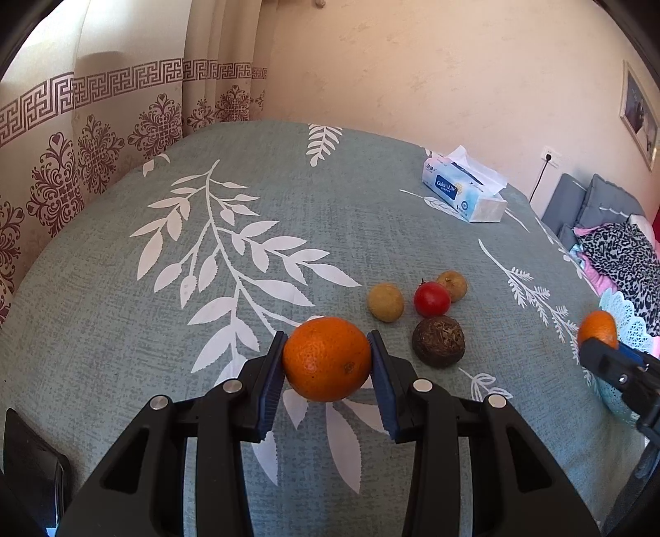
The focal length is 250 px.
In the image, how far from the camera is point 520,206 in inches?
16.67

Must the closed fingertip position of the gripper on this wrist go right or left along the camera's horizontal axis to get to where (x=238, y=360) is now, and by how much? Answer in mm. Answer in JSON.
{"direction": "left", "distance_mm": 52}

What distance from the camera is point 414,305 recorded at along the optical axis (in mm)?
187

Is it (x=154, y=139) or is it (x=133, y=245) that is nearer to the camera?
(x=133, y=245)

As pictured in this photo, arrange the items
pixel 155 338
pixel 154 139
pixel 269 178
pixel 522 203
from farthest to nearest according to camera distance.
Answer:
1. pixel 522 203
2. pixel 154 139
3. pixel 269 178
4. pixel 155 338

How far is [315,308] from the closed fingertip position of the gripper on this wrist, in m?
0.05

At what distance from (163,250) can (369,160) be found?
0.34 metres

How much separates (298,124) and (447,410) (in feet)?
1.67

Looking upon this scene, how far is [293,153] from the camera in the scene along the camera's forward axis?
36.9 cm

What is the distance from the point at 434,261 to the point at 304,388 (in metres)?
0.19

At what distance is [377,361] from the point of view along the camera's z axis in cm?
9.7

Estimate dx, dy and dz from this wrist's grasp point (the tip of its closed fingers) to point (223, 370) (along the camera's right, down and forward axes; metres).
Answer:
(-0.059, 0.022, 0.000)

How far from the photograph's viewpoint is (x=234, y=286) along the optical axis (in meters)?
0.18

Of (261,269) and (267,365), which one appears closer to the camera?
(267,365)

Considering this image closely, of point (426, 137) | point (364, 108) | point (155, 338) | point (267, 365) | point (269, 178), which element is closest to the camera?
point (267, 365)

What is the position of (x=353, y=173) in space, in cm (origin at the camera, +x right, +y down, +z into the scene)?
(3.8, -14.3, 34.6)

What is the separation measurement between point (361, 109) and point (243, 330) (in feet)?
3.46

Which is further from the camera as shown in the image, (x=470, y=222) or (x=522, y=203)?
(x=522, y=203)

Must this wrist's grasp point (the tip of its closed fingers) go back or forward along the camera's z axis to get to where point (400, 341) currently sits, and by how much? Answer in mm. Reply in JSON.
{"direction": "forward", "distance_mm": 35}

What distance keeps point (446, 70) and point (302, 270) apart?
1149 mm

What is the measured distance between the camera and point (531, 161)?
955mm

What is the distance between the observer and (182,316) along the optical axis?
150 mm

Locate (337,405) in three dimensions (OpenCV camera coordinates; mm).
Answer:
(6, 74, 129)

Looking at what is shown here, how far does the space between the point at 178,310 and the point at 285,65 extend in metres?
1.06

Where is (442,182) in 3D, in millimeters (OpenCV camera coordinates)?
(176, -136, 340)

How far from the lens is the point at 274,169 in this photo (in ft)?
1.05

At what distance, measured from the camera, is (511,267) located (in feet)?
0.85
